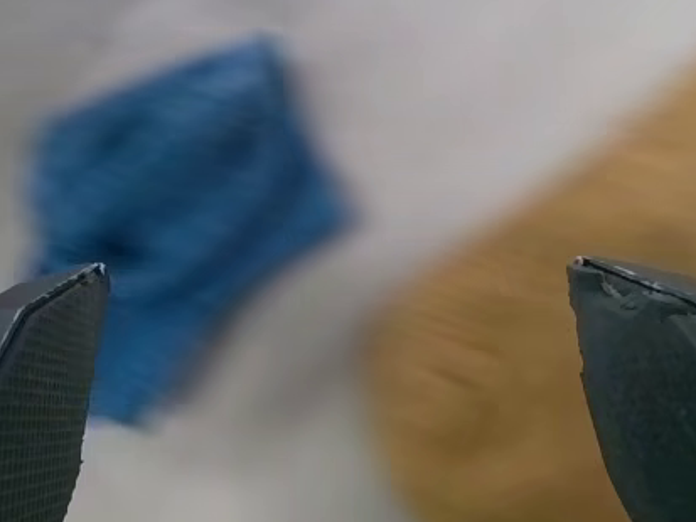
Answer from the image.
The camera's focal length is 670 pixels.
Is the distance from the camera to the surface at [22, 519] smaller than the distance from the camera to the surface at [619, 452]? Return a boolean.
True
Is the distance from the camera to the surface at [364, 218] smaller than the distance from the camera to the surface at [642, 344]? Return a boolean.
False
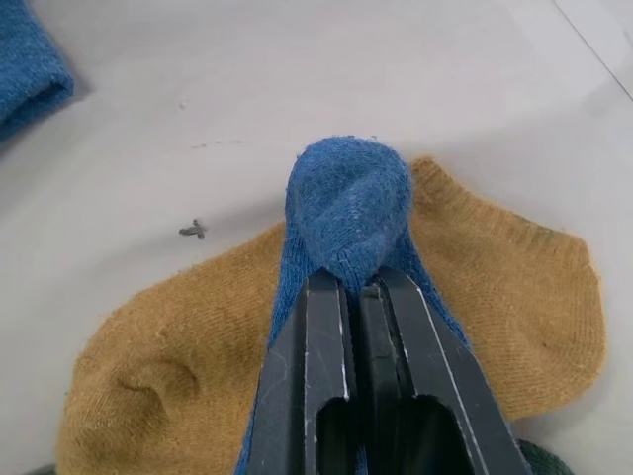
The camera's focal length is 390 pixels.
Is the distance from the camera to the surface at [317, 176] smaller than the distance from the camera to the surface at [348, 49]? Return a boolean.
True
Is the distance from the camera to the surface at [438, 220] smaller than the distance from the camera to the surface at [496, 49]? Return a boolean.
True
